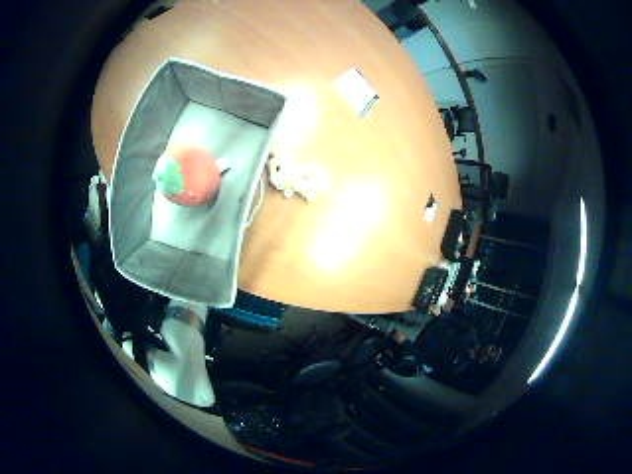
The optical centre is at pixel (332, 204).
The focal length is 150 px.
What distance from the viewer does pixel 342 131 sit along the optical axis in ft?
1.398

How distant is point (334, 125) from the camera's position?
0.409 meters

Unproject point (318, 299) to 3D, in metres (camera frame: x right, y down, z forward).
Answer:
(-0.050, 0.334, 0.446)

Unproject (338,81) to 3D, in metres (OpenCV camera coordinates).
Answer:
(0.017, -0.392, 0.396)

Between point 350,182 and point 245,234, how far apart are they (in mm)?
332

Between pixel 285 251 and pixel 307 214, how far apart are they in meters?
0.117

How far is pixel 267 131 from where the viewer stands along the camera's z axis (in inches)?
11.55

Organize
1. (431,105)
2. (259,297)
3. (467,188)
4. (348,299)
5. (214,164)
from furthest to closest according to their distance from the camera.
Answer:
(467,188), (431,105), (348,299), (259,297), (214,164)

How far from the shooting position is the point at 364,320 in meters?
1.225

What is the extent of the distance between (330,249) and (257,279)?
23.1cm

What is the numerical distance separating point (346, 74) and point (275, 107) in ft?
1.235

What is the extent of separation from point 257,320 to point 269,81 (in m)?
0.716

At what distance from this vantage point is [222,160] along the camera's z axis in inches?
10.31

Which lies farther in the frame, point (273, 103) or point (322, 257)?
point (322, 257)

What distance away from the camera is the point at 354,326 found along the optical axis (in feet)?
5.483

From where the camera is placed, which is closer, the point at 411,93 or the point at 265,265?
the point at 265,265

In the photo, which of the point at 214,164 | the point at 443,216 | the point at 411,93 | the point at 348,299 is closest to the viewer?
the point at 214,164

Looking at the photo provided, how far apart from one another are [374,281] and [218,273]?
59.8 centimetres

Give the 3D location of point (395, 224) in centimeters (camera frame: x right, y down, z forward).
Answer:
(28.3, 10.1, 63.0)

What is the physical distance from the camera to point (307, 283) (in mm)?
415

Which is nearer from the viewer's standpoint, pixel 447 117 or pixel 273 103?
pixel 273 103

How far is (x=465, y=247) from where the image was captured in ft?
8.341

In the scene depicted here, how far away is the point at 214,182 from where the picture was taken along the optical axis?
21.5cm
